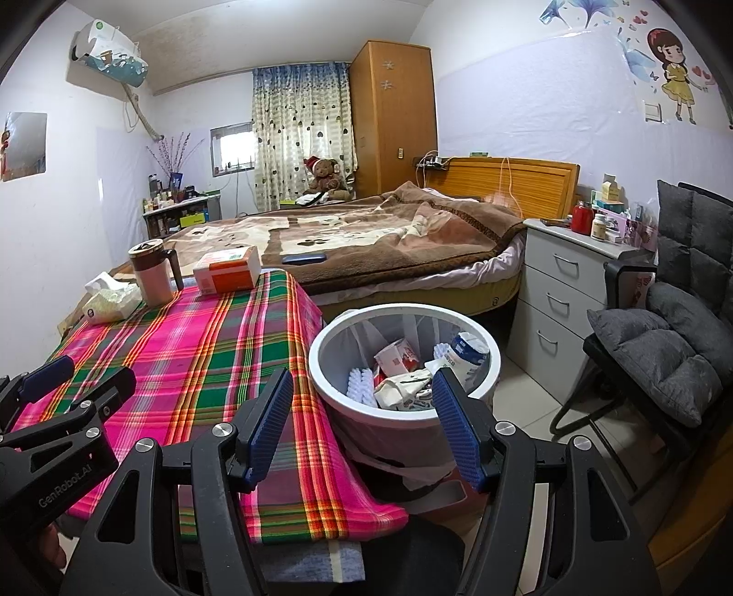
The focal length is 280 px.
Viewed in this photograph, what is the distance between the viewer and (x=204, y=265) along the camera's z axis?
51.1 centimetres

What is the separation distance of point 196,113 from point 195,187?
824 mm

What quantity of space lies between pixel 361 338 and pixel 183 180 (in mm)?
2927

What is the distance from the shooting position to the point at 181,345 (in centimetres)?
36.9

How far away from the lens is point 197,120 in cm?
207.9

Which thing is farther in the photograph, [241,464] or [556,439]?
[556,439]

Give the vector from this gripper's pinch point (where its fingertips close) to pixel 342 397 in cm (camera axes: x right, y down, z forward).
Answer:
(-1.7, 5.6, 14.4)

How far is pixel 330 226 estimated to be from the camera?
1412 mm

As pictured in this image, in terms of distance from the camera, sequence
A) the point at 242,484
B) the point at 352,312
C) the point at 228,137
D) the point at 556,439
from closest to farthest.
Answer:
the point at 242,484
the point at 352,312
the point at 556,439
the point at 228,137

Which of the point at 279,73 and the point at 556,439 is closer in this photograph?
the point at 556,439

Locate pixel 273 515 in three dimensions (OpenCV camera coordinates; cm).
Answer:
(-6.3, 15.5, 15.7)

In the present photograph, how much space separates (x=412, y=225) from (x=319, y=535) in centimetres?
116.3

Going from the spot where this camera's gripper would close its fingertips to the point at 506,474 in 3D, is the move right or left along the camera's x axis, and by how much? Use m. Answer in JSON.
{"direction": "right", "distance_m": 0.037}

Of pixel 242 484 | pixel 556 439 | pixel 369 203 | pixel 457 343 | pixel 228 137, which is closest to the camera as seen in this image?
pixel 242 484

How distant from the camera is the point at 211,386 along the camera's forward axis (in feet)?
0.956

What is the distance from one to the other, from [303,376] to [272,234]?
1.178 meters

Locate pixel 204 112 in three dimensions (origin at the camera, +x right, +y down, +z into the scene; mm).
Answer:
(-1580, -1966, 2064)

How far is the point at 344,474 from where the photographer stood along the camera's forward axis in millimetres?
212

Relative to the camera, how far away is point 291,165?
99.73 inches

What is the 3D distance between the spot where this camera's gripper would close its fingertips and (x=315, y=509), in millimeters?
123

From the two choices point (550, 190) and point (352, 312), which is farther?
point (550, 190)

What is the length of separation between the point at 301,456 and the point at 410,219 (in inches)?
53.85

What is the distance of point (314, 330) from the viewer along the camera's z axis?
557 mm

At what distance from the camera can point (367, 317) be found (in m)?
0.440

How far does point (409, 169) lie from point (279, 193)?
1.318m

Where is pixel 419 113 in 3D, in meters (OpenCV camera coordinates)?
(0.501, -1.583, 1.918)

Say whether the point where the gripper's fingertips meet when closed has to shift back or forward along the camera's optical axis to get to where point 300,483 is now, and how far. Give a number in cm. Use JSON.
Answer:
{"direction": "forward", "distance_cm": 5.7}
